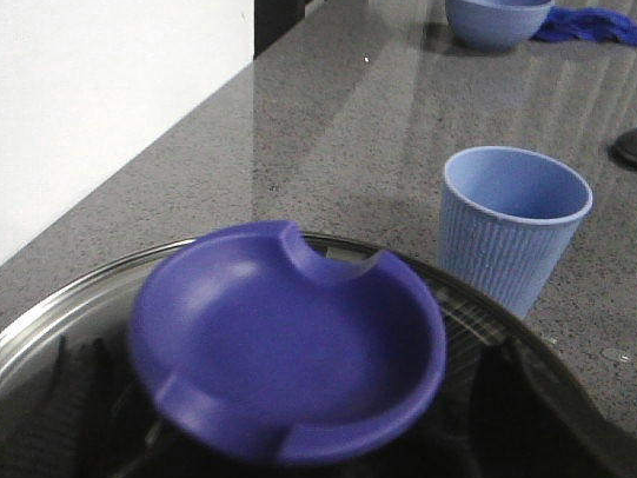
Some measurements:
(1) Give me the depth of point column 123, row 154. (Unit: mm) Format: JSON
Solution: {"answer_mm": 523}
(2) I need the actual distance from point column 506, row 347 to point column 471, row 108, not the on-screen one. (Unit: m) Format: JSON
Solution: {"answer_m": 0.61}
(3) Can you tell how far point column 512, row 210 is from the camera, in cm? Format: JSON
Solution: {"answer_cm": 38}
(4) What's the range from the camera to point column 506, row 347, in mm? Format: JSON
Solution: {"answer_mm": 105}
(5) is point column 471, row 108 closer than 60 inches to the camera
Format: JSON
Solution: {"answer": true}
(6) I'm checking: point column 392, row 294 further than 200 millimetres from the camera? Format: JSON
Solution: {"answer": false}
